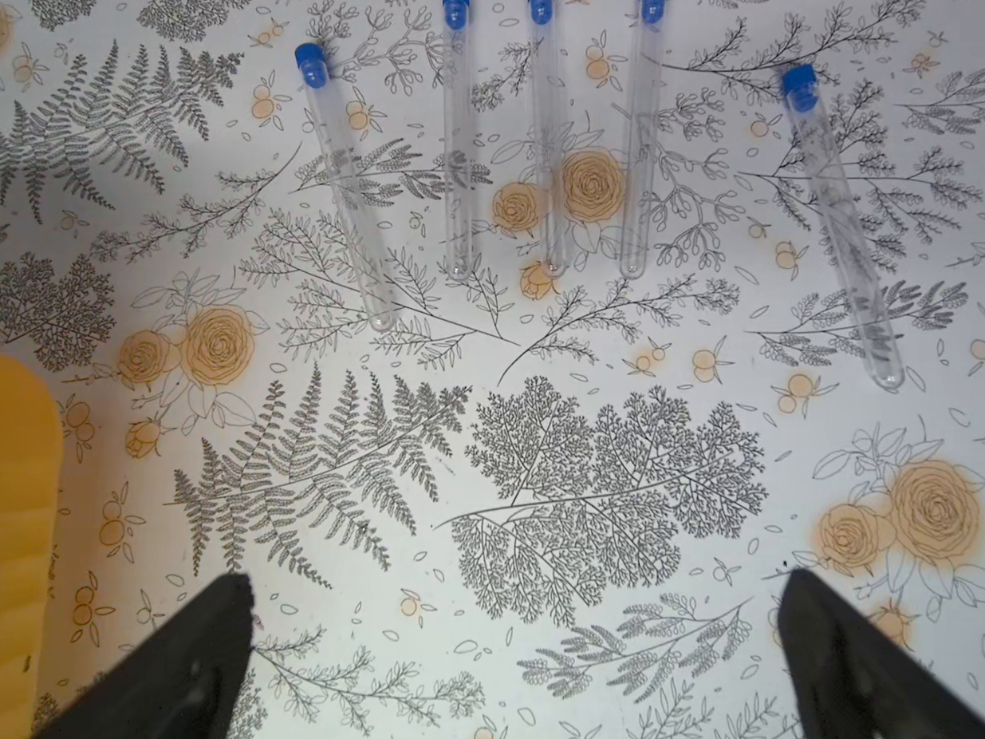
Operator: If the box drawn around the blue tube cap seen at (311, 57) is expanded until it covers the test tube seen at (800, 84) too, which vertical edge of the box stays where it was, the left or right one?
Robot: left
Operator: If the blue tube cap seen at (311, 57) were in the middle of the frame, which direction, left or right, would the camera turn to put the test tube there instead?
Robot: right
